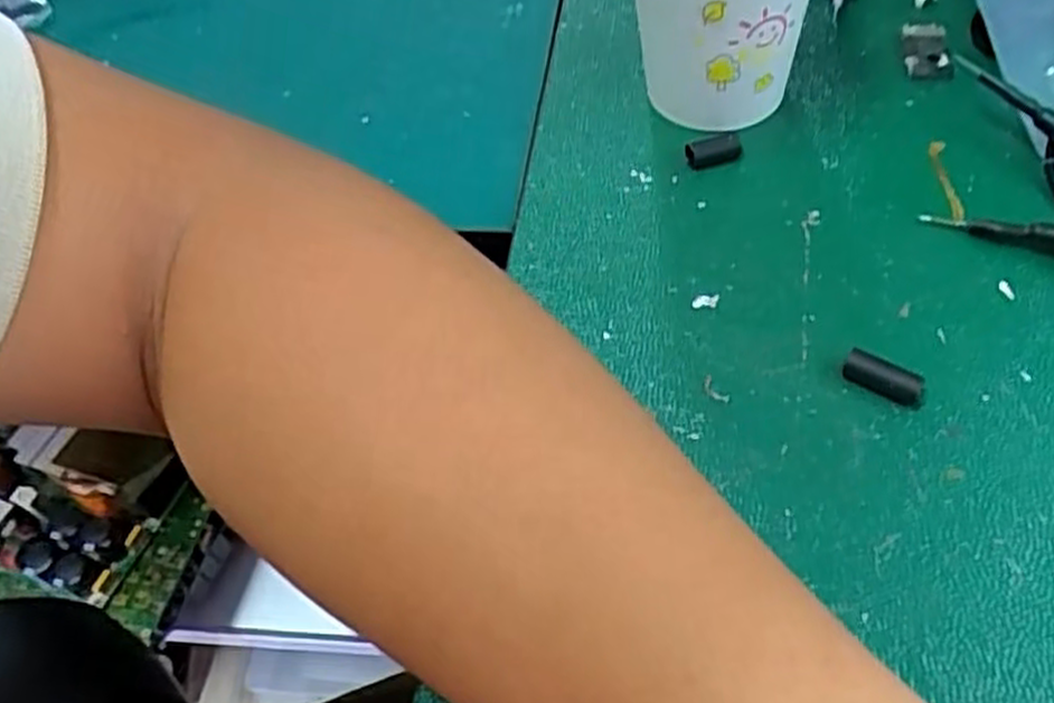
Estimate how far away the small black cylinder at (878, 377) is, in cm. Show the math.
Endpoints: (844, 360), (923, 397)
Actual size ≈ 2.5 cm
Size in pixels = sqrt((923 - 844)^2 + (397 - 360)^2) = 87 px
Focal length ≈ 840 px
Distance = focal length * actual size / size in pixels = 840 * 2.5 / 87 = 24.1 cm
